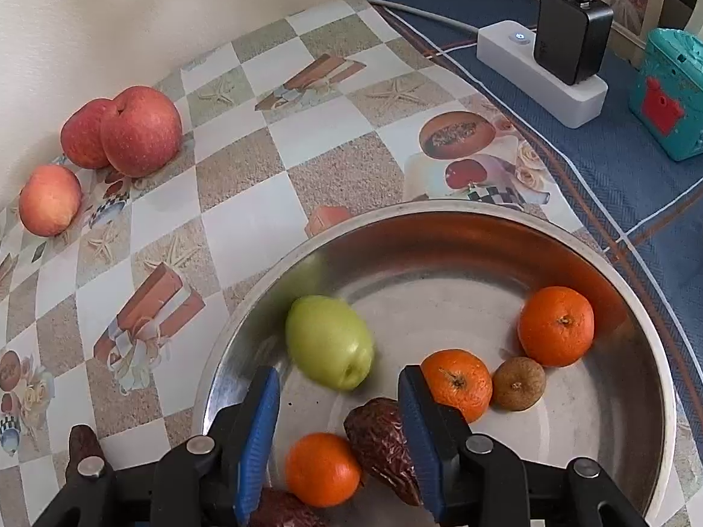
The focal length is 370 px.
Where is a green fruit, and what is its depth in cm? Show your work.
Position in the image: (329, 341)
Endpoints: (285, 331), (373, 353)
Span in the image = √((373 − 285)² + (353 − 331)²) = 91 px
Physical span ≈ 4.5 cm
Depth = focal length × physical span / span in the image = 370 × 4.5 / 91 = 18.3 cm
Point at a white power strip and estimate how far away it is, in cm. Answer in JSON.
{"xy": [506, 44], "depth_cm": 23.2}
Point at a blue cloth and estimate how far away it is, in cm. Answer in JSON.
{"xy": [616, 177], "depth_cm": 18.6}
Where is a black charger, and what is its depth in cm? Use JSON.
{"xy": [573, 28], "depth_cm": 16.1}
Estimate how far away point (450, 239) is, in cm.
18.7
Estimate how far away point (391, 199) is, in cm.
21.9
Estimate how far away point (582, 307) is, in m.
0.144
